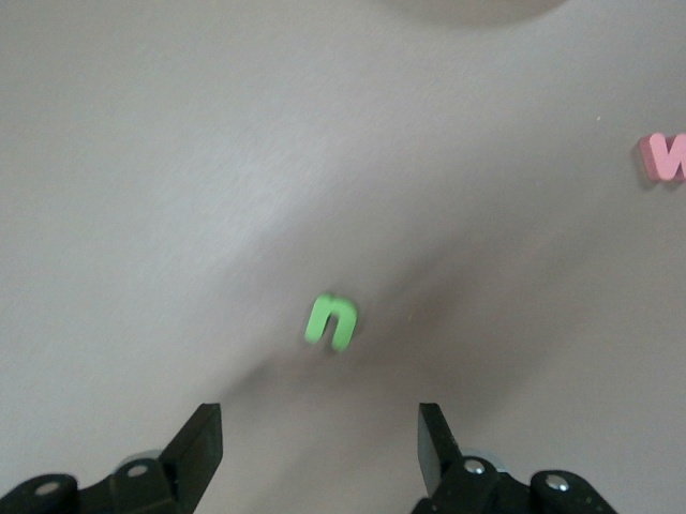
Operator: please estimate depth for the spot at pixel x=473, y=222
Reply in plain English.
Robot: Seen from the camera, the spot at pixel x=473, y=222 lies at a depth of 21.8 cm.
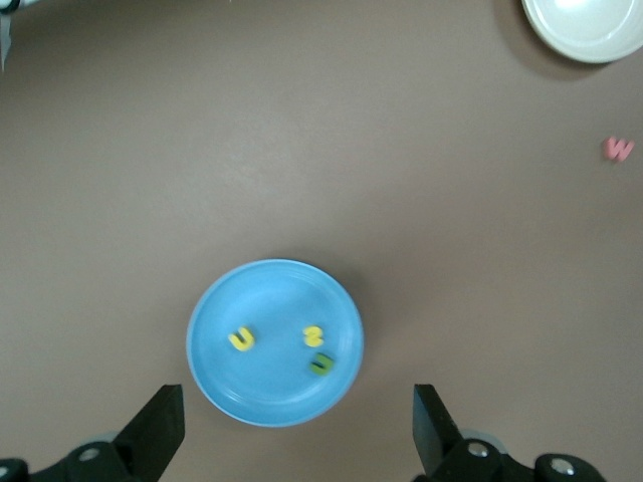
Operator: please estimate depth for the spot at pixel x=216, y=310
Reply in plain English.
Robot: Seen from the camera, the spot at pixel x=216, y=310 lies at a depth of 44.7 cm.
